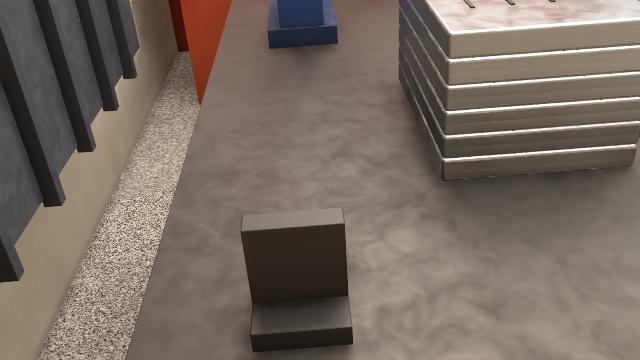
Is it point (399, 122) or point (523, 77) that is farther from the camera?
point (399, 122)

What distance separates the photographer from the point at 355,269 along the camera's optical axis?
97.4 cm

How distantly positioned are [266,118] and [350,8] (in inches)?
37.28

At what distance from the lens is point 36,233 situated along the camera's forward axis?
6.753ft

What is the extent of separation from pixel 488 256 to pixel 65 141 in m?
1.031

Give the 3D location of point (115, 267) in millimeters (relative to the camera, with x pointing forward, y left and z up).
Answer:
(2383, 809, -346)

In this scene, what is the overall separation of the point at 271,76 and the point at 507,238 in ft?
3.027

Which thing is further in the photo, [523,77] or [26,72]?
[26,72]

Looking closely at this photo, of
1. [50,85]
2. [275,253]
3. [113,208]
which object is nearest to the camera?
[275,253]

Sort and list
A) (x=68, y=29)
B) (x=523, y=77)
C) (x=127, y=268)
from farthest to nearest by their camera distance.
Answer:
(x=127, y=268), (x=68, y=29), (x=523, y=77)

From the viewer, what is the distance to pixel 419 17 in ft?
4.207

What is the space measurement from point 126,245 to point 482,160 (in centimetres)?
177.5

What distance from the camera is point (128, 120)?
125.71 inches

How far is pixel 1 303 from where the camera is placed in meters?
1.801

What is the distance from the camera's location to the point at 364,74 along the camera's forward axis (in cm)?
168.5

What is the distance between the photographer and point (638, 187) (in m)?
1.122

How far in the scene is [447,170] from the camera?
116.6 cm

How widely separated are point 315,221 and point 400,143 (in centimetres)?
56.6

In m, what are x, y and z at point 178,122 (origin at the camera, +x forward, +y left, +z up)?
(3.497, 0.821, 0.334)

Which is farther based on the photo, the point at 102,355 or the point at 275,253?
the point at 102,355

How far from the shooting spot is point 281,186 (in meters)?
1.206

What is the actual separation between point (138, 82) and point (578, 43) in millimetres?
2833

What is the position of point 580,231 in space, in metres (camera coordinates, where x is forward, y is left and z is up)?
(1.021, -0.441, -0.087)
